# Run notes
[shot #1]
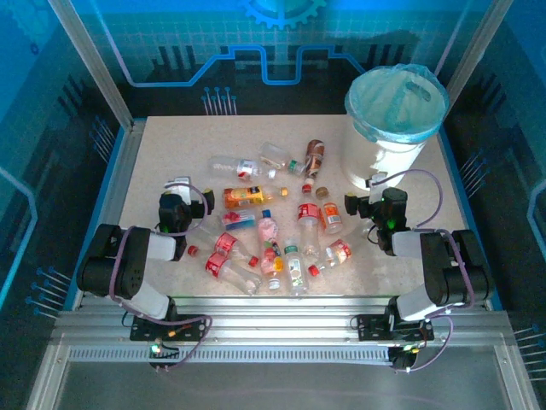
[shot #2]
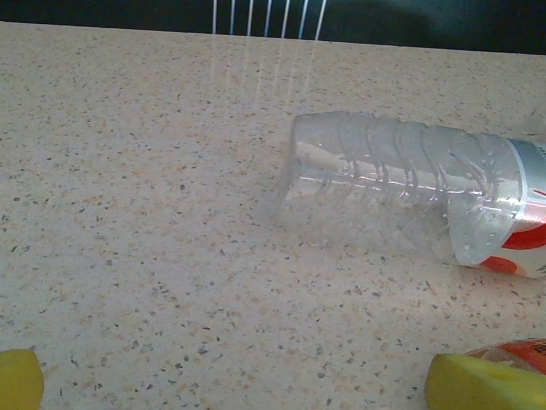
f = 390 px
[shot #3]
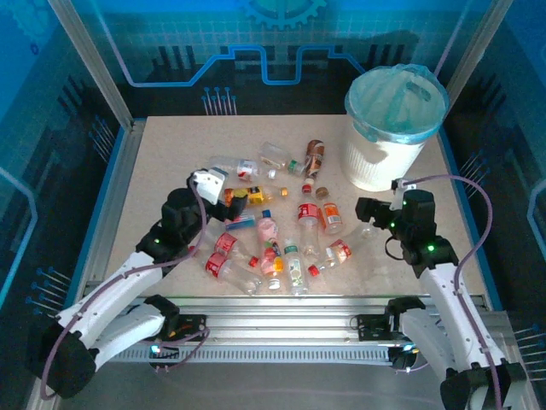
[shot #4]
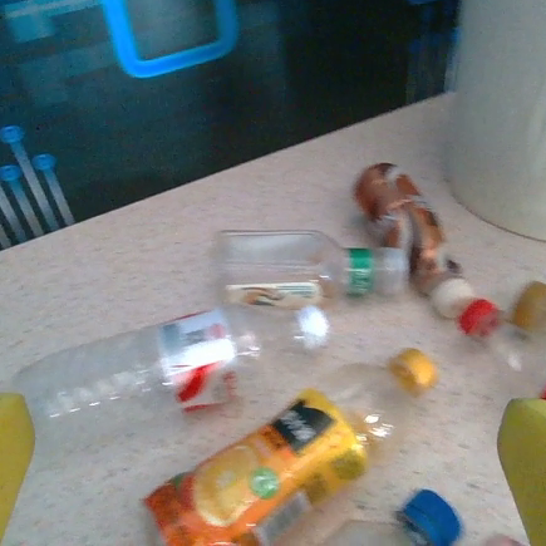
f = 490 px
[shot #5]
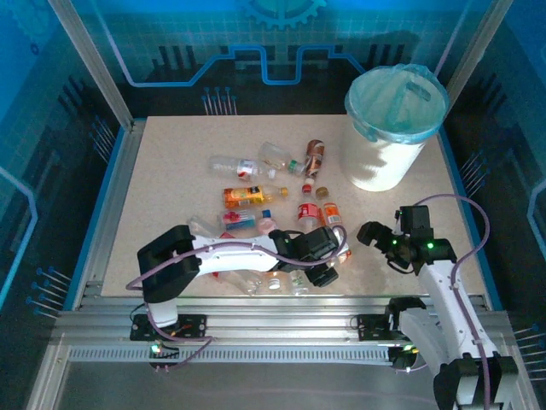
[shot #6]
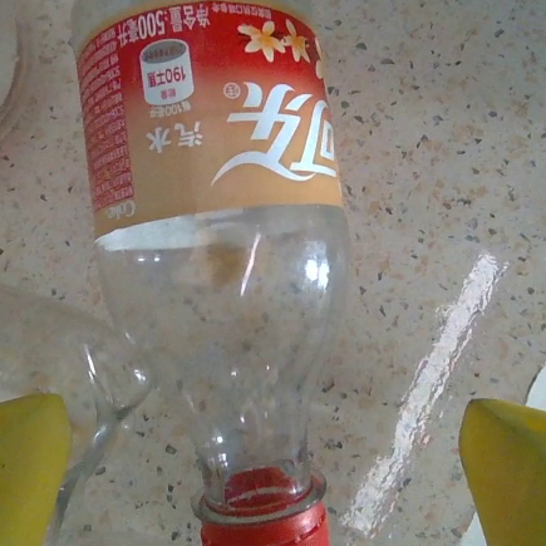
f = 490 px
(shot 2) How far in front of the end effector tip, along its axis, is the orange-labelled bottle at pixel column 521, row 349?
Roughly 2.9 cm

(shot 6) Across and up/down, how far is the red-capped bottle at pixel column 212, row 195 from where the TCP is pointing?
Left by 1.0 cm, up by 3.8 cm

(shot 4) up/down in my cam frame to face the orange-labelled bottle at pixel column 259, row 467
Down

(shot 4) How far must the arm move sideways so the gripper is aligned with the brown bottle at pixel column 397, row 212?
Right by 12.0 cm

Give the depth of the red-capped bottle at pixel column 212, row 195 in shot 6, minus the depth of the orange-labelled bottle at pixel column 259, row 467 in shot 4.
-17.8 cm

